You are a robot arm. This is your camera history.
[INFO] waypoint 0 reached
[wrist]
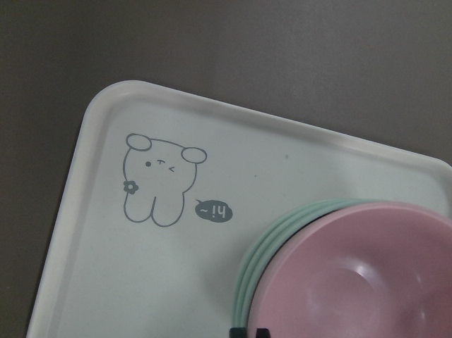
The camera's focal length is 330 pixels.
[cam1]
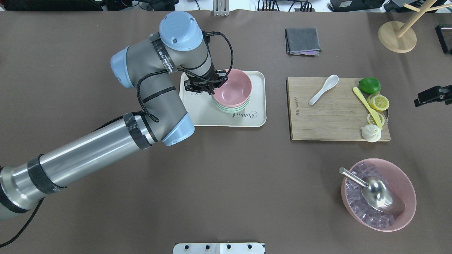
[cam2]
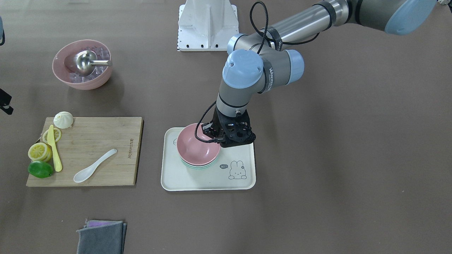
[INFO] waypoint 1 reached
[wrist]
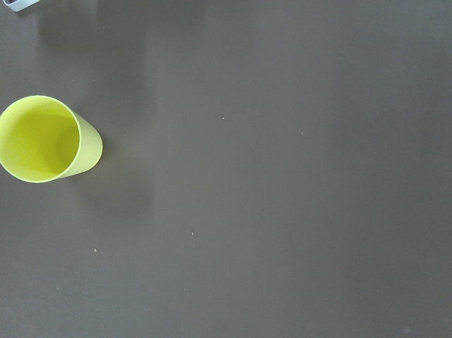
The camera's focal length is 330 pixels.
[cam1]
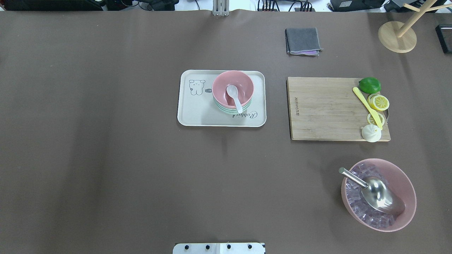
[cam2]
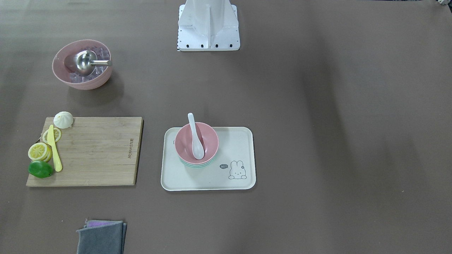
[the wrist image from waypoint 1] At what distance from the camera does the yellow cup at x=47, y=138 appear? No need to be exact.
approximately 34 cm
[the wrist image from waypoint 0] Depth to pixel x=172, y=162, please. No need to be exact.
approximately 24 cm
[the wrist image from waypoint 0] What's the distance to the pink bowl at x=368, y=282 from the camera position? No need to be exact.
approximately 22 cm
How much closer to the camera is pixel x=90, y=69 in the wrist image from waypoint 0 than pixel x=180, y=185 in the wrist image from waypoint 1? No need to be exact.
12 cm
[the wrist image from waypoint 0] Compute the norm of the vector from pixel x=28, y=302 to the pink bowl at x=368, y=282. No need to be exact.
approximately 23 cm
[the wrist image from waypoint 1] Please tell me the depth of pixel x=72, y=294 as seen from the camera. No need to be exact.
approximately 36 cm
